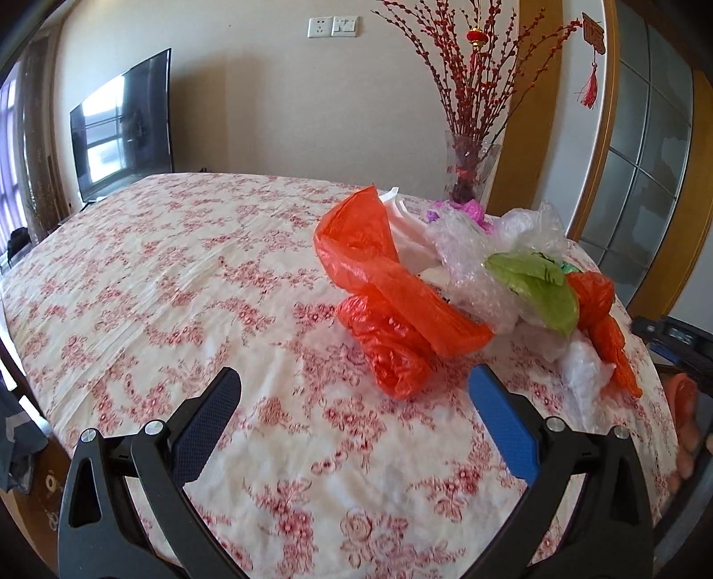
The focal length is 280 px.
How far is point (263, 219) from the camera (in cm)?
37.9
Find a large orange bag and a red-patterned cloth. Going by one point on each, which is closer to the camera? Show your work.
Large orange bag: pixel (390, 336), depth ≈ 17.4 cm
Red-patterned cloth: pixel (177, 280), depth ≈ 25.4 cm
Comparison: 17.4 < 25.4
Answer: large orange bag
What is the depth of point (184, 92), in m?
0.801
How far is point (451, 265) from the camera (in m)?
0.186
